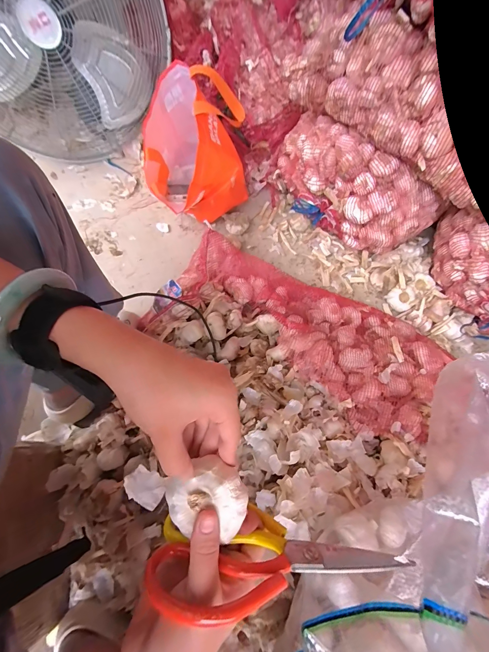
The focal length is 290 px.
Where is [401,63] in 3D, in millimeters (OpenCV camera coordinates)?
(252, -421, 472)

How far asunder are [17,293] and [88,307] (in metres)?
0.042

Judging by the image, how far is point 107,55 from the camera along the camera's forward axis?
71.4cm

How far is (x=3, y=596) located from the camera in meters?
0.281

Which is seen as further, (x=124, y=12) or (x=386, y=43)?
(x=124, y=12)

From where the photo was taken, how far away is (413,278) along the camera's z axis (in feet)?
2.259

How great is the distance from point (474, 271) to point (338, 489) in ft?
1.608

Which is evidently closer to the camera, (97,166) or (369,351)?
(369,351)

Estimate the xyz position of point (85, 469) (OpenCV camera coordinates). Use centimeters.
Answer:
(-28.7, 25.8, 52.8)

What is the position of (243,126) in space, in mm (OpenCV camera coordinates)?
(-2, -501, 737)

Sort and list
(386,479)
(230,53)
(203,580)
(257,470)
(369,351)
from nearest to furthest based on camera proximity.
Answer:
(203,580) → (386,479) → (257,470) → (369,351) → (230,53)

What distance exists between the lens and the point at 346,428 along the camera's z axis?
482 mm

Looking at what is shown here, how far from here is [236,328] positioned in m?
0.638

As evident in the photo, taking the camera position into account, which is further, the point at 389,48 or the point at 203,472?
the point at 389,48

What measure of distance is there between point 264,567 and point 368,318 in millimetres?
559

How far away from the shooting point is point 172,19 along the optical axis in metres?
0.755

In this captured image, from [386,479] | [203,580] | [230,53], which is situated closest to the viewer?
[203,580]

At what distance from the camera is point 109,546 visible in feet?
1.501

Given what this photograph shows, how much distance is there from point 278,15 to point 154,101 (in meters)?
0.445

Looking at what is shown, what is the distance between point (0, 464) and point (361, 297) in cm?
72.0

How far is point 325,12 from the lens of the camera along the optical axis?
712 millimetres

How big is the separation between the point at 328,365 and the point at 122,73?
0.874m

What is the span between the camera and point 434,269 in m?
0.671
